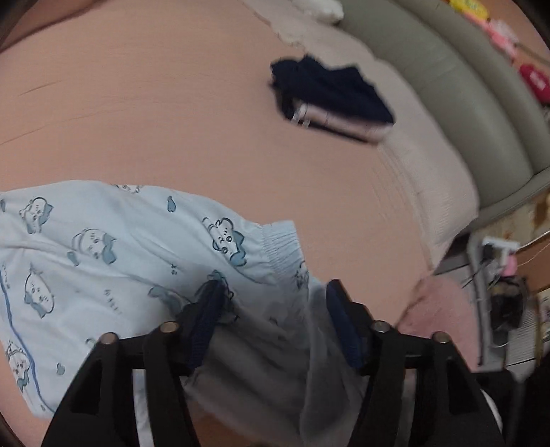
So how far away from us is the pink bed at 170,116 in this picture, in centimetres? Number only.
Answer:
19.3
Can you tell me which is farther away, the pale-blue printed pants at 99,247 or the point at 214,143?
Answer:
point at 214,143
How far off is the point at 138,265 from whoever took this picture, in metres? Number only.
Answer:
0.119
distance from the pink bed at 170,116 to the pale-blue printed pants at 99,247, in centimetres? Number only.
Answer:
15.0
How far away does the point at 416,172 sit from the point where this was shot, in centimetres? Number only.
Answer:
35.2
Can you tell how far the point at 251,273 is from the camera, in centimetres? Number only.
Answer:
14.4
